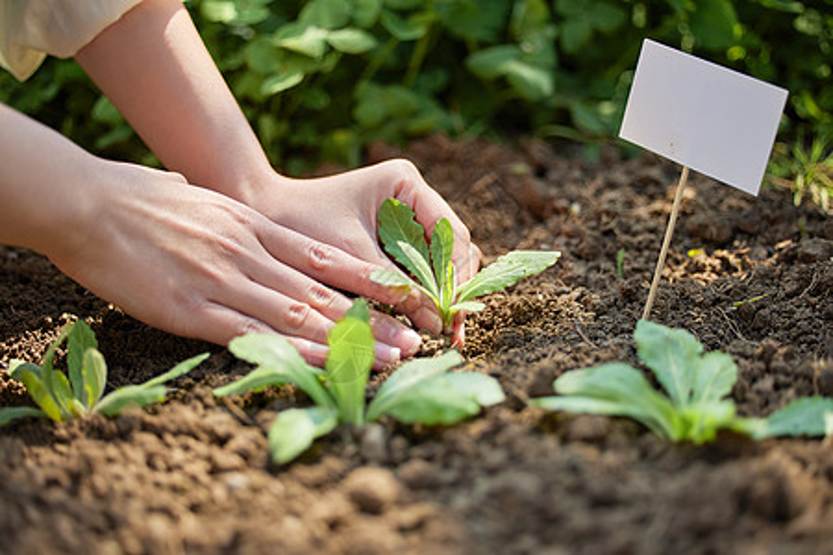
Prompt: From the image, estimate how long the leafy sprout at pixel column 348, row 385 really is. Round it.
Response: 13 cm.

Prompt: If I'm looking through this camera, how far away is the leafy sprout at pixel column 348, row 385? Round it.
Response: 55 cm.

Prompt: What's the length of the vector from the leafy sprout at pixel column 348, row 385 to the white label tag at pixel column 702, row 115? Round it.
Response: 23 cm.

